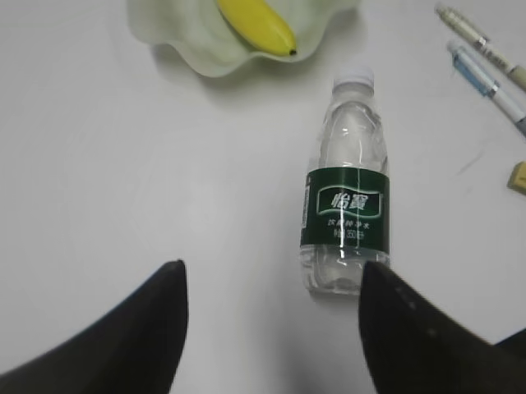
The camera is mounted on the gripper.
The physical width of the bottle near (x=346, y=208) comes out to 6 centimeters.
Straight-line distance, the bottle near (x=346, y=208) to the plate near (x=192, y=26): 23 centimeters.
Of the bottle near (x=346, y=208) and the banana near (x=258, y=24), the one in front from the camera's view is the bottle.
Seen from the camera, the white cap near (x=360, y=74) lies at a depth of 31 centimeters.
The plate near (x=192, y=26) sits 38 centimeters from the camera.
